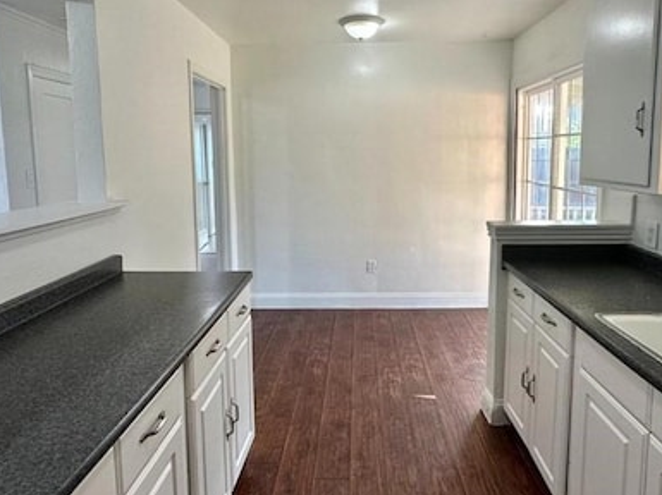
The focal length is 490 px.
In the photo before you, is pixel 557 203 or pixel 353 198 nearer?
pixel 557 203

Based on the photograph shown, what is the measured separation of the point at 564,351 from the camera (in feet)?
6.14

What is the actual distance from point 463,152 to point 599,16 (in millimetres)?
2404

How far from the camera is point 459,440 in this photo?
2603 millimetres

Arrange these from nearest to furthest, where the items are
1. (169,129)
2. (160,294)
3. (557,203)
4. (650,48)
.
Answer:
(650,48) < (160,294) < (169,129) < (557,203)

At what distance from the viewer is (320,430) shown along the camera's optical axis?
272 cm

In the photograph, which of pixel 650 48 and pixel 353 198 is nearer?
pixel 650 48

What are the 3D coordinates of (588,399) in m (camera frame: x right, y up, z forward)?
(0.90, -0.52, 1.71)

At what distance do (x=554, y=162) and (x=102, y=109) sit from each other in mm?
2976

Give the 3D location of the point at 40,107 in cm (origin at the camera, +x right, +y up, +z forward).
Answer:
(-189, 93, 318)

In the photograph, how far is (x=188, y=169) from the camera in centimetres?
329

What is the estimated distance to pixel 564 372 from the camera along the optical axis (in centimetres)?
188

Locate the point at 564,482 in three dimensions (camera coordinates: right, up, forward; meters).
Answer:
(0.91, -0.89, 1.94)

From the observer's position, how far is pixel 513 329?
99.3 inches

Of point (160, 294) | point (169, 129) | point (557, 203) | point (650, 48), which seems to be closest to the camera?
point (650, 48)

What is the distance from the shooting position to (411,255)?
4.56 m

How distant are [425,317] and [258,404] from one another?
1.93m

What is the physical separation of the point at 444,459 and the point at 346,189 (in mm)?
2604

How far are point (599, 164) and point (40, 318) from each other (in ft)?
7.43

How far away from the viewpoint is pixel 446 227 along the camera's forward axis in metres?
4.49

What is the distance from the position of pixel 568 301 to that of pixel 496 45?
3098mm

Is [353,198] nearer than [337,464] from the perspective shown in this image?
No

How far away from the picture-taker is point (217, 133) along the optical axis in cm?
426
